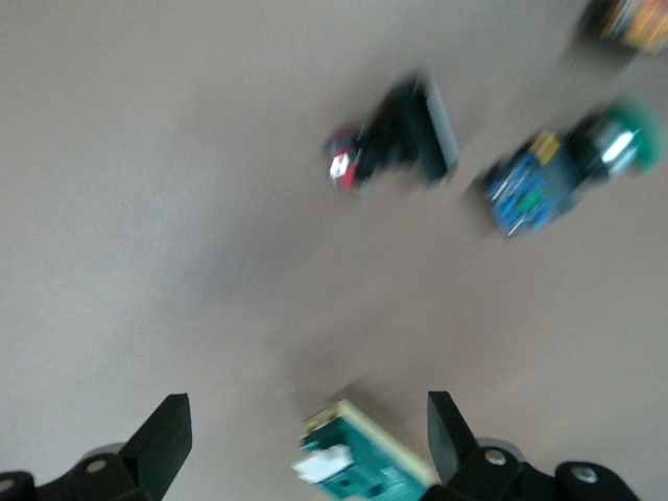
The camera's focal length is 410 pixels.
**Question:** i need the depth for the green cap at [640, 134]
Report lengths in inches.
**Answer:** 7.5 inches

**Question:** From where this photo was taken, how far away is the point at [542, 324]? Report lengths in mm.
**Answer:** 280 millimetres

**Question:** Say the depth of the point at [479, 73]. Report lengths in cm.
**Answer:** 20.7 centimetres

